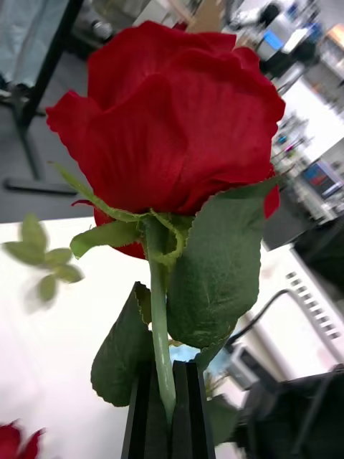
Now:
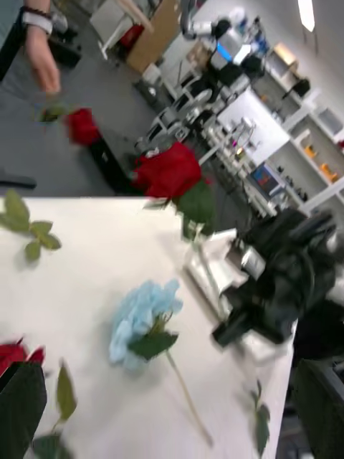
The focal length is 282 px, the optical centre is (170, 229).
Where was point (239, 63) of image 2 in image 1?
[289, 51]
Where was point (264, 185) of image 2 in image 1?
[318, 185]
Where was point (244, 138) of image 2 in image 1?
[295, 133]
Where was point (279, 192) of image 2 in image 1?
[336, 192]
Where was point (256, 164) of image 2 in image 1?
[309, 162]
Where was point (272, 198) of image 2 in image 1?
[327, 199]
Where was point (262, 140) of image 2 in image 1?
[316, 135]
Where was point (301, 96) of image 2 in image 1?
out of view
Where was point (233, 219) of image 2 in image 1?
[282, 220]
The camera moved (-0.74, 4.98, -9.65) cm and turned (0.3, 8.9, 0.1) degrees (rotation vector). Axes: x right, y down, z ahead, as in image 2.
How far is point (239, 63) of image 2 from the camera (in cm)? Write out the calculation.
Same point in image 1: (289, 51)
Lens distortion: small
Corrected for the turn = (289, 51) rotated by (-0.3, -8.9, -0.1) degrees = (240, 62)
Parallax in x = 240 - 239 = 1 px, too small to triangulate
Depth by eye ~ 208.1 cm
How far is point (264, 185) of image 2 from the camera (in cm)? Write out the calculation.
Same point in image 1: (318, 185)
Lens distortion: small
Corrected for the turn = (318, 185) rotated by (-0.3, -8.9, -0.1) degrees = (266, 189)
Parallax in y = 189 - 185 = 4 px, too small to triangulate
Depth by eye ~ 306.0 cm
